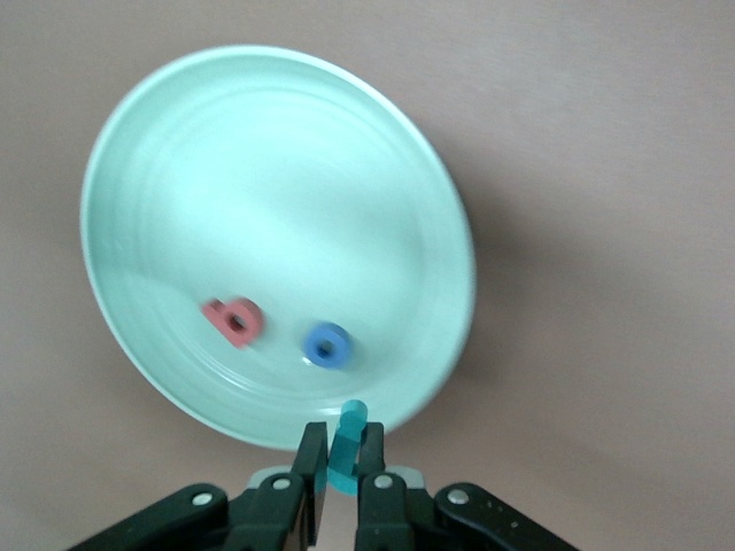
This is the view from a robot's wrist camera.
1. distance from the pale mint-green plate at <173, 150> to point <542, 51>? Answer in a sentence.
The direct distance between the pale mint-green plate at <173, 150> and point <542, 51> works out to 17.3 cm.
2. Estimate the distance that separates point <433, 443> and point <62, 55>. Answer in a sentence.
A string stretched from point <433, 443> to point <62, 55> would measure 28.3 cm.
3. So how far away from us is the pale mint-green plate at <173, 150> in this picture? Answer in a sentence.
From the viewpoint of this photo, the pale mint-green plate at <173, 150> is 21.6 cm away.
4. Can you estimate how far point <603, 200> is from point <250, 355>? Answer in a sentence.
The 3D distance between point <250, 355> and point <603, 200> comes to 19.6 cm.
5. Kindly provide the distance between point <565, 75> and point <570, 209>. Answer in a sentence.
Point <565, 75> and point <570, 209> are 5.6 cm apart.
